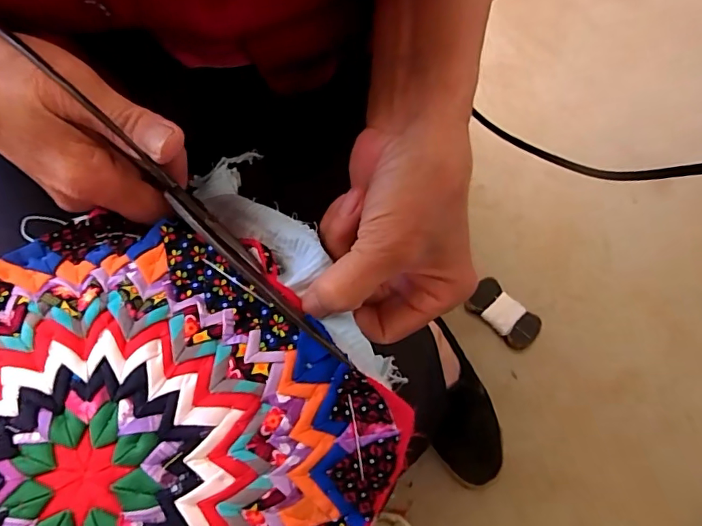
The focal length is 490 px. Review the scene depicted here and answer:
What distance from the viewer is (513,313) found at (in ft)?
2.209

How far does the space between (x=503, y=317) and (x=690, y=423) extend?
0.253 metres

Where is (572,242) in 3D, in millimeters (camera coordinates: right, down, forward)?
(315, -29, 715)

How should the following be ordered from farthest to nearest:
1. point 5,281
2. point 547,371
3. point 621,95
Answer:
point 621,95, point 547,371, point 5,281

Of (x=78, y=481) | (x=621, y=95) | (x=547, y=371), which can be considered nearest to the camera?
(x=78, y=481)

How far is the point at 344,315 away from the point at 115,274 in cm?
12.0

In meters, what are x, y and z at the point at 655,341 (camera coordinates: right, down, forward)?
(0.401, 0.104, 0.667)

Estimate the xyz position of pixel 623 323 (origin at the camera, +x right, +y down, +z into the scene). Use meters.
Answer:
(0.363, 0.081, 0.673)

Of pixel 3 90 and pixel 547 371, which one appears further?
pixel 547 371

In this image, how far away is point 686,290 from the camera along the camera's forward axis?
0.697 meters

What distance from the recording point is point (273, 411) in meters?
0.226

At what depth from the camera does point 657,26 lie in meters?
0.895

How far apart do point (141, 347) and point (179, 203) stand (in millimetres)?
73

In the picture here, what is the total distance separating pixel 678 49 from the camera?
0.874 metres

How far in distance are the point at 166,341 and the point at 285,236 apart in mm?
78

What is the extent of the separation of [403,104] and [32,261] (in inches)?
8.11

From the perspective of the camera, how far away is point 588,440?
2.037ft

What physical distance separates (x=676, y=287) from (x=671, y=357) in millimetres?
103

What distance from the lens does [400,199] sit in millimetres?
219

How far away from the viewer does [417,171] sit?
0.221 m

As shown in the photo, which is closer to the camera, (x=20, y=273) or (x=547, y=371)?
(x=20, y=273)

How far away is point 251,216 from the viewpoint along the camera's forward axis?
0.265m

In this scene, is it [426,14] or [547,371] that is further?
[547,371]
